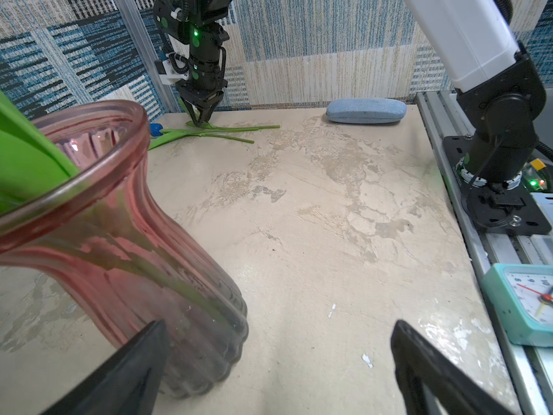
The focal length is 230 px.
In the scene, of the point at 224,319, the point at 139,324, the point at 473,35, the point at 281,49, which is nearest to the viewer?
the point at 139,324

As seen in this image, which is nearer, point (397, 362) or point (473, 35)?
point (397, 362)

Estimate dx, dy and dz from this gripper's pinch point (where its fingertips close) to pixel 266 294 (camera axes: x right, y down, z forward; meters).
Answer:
(-0.011, 0.047, 0.179)

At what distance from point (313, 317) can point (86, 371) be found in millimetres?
244

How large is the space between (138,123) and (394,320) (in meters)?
0.263

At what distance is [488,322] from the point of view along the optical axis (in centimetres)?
22.1

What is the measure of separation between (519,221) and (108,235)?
0.398 m

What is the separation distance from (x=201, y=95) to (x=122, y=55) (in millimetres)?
349

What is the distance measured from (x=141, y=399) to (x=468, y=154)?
1.368 ft

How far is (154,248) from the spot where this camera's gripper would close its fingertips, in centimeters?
8.4

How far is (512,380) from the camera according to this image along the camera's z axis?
19.8cm

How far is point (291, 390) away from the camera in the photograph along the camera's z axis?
21.0 cm

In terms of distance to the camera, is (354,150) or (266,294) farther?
(354,150)

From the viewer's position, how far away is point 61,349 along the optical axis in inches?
10.64

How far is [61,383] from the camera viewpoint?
24.5cm

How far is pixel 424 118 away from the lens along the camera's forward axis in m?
0.486

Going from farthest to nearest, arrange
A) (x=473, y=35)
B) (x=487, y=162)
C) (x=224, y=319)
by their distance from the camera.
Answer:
(x=487, y=162), (x=473, y=35), (x=224, y=319)

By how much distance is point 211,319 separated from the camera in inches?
7.10

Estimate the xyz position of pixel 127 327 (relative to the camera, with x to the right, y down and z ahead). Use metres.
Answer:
(-0.090, 0.068, 0.142)

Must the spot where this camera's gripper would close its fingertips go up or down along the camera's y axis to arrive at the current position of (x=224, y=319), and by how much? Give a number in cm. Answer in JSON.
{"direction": "down", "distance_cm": 3.8}

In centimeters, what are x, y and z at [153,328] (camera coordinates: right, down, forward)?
(-4.5, 4.1, 8.6)

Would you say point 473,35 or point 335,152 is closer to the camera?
point 473,35

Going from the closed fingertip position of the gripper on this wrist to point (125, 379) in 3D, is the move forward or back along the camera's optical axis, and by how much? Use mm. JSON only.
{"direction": "back", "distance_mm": 26}

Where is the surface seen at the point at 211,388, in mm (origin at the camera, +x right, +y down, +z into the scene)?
(-59, 153, 215)

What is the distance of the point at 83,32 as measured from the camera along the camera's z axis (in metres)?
0.530

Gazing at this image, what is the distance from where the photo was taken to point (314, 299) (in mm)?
261

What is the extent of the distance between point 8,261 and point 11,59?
0.594 metres
